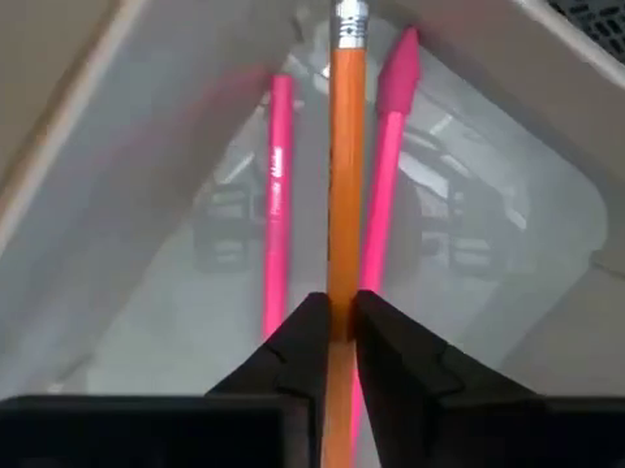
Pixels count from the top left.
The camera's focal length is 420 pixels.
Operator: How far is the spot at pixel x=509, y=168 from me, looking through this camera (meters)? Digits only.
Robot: 0.138
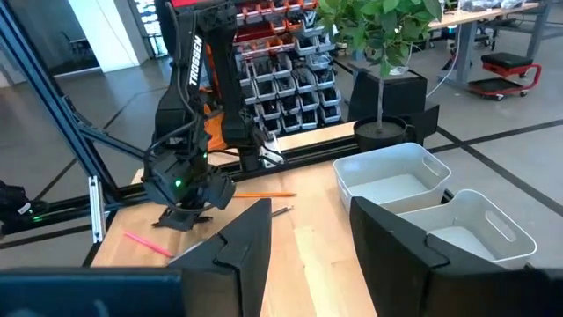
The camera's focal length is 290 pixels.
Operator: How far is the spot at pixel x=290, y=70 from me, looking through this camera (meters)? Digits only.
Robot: 2.276
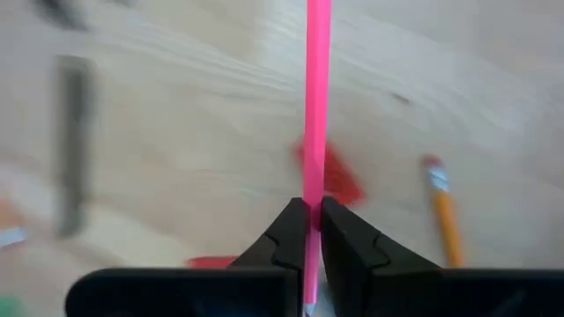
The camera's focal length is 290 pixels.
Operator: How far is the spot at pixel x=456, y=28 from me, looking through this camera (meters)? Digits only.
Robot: 0.155
